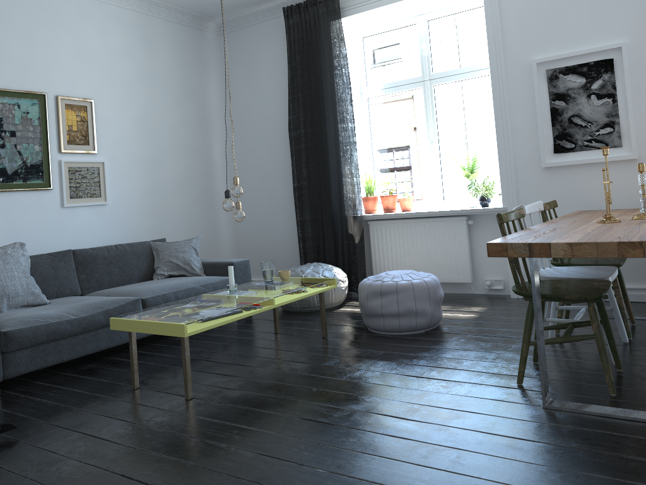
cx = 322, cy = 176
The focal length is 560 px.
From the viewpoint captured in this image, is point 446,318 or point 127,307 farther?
point 446,318

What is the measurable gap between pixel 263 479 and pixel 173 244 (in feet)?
10.7

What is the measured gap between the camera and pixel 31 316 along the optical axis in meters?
3.42

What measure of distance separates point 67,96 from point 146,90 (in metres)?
0.88

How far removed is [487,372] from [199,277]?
257 cm

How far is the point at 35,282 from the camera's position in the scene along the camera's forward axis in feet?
12.8

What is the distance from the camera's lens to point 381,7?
5.37 m

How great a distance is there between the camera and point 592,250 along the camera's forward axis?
217 centimetres

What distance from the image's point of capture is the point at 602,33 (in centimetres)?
431

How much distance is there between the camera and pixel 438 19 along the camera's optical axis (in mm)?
5565

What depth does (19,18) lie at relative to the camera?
180 inches

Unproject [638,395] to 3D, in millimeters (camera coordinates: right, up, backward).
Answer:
(1374, -954, -2417)

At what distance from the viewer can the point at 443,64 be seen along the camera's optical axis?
5540mm

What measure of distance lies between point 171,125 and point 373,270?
256 cm

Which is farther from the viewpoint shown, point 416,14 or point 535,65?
point 416,14

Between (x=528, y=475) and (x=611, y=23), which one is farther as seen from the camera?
(x=611, y=23)

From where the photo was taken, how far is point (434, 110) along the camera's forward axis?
5589mm

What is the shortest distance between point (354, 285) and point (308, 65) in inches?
89.2

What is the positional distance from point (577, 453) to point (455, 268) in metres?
3.08

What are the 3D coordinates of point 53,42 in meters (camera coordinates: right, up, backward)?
(-2.33, 1.16, -4.81)

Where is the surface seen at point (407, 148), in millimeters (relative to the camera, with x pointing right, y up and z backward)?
(875, 285, -5771)

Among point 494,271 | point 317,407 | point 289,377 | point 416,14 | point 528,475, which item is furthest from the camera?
point 416,14

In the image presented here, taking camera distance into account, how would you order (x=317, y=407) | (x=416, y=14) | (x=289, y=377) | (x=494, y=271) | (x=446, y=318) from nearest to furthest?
1. (x=317, y=407)
2. (x=289, y=377)
3. (x=446, y=318)
4. (x=494, y=271)
5. (x=416, y=14)
